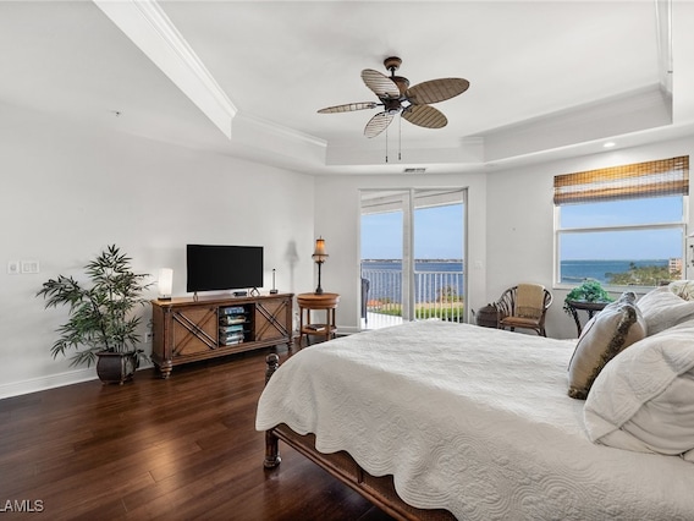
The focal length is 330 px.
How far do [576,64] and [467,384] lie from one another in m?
2.86

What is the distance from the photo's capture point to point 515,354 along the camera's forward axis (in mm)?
1909

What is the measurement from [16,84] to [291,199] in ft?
10.0

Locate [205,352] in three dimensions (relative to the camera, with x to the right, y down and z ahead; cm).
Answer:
(-154, 101, 368)

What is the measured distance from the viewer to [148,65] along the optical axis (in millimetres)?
2306

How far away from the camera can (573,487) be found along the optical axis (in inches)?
37.0

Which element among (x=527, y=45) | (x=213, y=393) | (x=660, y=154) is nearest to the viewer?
(x=527, y=45)

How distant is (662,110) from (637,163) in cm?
76

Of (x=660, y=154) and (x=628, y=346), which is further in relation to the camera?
(x=660, y=154)

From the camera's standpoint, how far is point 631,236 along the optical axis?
12.9ft

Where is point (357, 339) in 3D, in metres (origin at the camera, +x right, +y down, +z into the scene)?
(0.07, 0.53, 2.23)

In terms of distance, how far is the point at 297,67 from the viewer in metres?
2.84

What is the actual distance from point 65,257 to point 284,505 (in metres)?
3.14

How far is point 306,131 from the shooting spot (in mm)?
4342

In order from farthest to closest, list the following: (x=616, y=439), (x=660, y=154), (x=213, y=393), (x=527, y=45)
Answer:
1. (x=660, y=154)
2. (x=213, y=393)
3. (x=527, y=45)
4. (x=616, y=439)

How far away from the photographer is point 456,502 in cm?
115

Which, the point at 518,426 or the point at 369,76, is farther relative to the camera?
the point at 369,76

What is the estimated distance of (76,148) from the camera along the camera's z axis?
3315 millimetres

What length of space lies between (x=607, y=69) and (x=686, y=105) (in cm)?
78

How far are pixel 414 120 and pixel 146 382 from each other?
3456 millimetres

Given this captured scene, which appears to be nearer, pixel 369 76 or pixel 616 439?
pixel 616 439

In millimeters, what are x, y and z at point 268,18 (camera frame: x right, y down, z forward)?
(-527, -1614, 2246)

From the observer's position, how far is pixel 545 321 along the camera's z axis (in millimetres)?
4474
